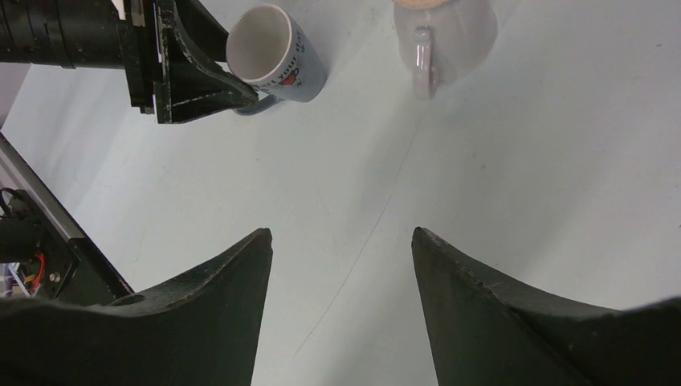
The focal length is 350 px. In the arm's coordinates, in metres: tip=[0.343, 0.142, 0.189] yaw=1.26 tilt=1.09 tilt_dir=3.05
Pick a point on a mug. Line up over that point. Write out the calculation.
Mug: at (282, 75)
Spot straight below the gripper: (418, 242)
Error right in the picture ≈ -0.097 m
Error up in the picture ≈ 0.140 m
Picture right, in the arm's axes = (cos(yaw), sin(yaw)) = (cos(1.26), sin(1.26)) = (0.306, 0.952)
Picture up, in the arm's axes = (-sin(yaw), cos(yaw)) = (-0.952, 0.306)
Move = error right · picture right + error up · picture up = -0.097 · (0.306, 0.952) + 0.140 · (-0.952, 0.306) = (-0.163, -0.050) m
New position = tip + move = (0.343, 0.142) + (-0.163, -0.050) = (0.180, 0.092) m
Distance to move = √((-0.163)² + (-0.050)²) = 0.170 m
Already lined up (within 0.02 m)? 0.170 ≥ 0.02, so no
